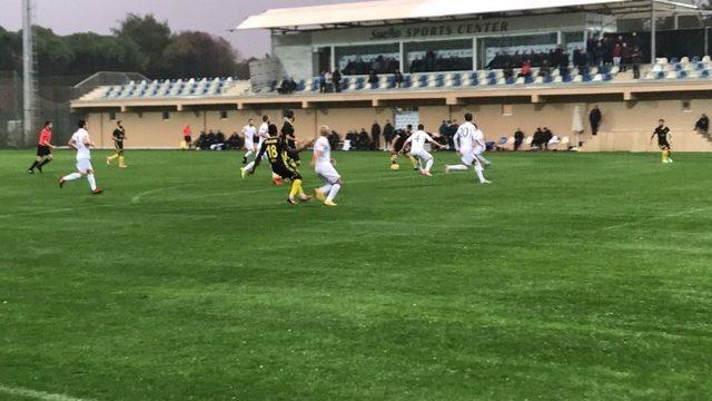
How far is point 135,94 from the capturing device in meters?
65.6

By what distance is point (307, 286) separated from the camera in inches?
371

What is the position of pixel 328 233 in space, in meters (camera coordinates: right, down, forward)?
(-0.41, 0.49, 13.63)

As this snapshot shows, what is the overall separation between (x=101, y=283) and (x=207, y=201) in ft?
31.7

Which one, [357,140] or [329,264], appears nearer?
[329,264]

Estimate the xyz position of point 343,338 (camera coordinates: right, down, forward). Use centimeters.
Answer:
(-10, 109, 729)

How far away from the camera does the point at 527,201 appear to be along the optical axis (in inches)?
719

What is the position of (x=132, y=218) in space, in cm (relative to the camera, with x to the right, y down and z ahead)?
(-392, 32, 1611)

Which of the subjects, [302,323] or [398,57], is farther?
[398,57]

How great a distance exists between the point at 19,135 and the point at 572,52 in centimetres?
3712

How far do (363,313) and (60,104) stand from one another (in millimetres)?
65161

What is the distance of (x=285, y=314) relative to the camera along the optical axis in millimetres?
8148

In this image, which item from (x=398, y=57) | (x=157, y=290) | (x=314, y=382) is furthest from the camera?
(x=398, y=57)

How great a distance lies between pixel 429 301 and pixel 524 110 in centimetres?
4181

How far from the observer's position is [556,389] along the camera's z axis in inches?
232

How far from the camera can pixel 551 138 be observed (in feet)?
155

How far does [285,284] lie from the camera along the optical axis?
959 cm

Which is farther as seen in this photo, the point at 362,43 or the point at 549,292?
the point at 362,43

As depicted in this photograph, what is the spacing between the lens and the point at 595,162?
33031 millimetres

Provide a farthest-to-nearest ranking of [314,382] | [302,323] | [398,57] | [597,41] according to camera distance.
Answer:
[398,57] → [597,41] → [302,323] → [314,382]

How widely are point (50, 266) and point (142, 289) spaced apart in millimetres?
2144

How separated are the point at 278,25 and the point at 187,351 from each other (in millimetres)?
55712

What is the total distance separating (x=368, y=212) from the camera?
653 inches
